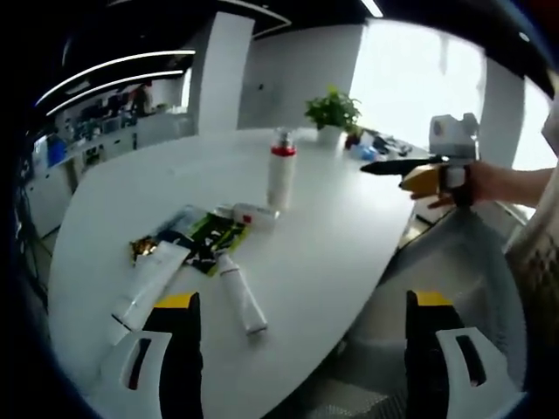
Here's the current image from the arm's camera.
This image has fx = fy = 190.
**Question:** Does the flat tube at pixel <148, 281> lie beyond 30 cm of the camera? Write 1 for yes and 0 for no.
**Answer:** 0

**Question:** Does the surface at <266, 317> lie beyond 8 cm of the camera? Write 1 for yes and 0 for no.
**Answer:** 1

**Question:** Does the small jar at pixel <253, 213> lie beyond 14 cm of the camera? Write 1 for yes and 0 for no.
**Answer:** 1

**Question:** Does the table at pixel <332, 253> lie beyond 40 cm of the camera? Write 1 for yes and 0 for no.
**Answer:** 0

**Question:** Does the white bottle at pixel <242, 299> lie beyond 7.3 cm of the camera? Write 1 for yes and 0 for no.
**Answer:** 1

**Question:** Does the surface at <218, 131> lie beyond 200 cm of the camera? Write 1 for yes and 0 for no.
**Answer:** 1

